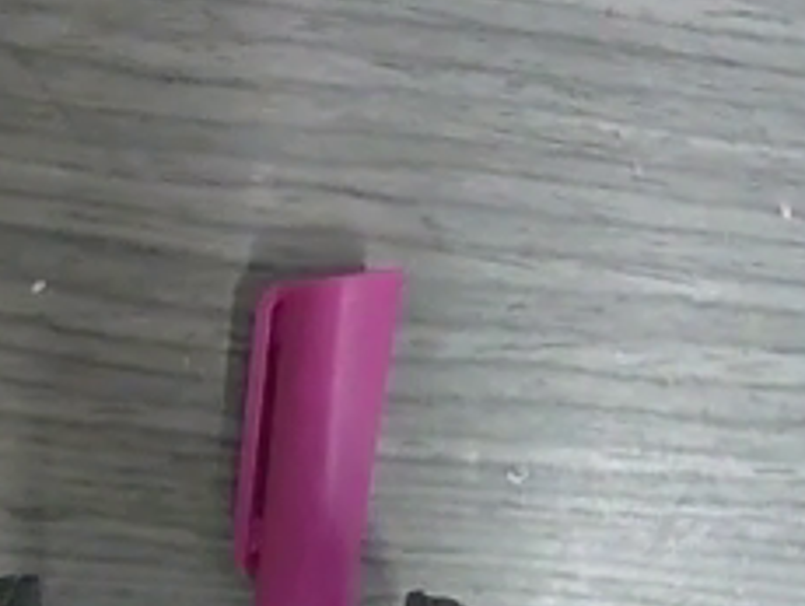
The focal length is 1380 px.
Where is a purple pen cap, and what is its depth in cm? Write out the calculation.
Position in the image: (323, 331)
Opposite edges: (244, 444), (372, 462)
Apparent size = sqrt((372 - 244)**2 + (462 - 444)**2) = 129 px
True size ~ 1.4 cm
Depth = focal length * true size / apparent size = 1380 * 1.4 / 129 = 15.0 cm
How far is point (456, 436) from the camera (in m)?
0.157
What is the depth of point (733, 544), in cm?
16.3
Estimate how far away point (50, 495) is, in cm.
15.3
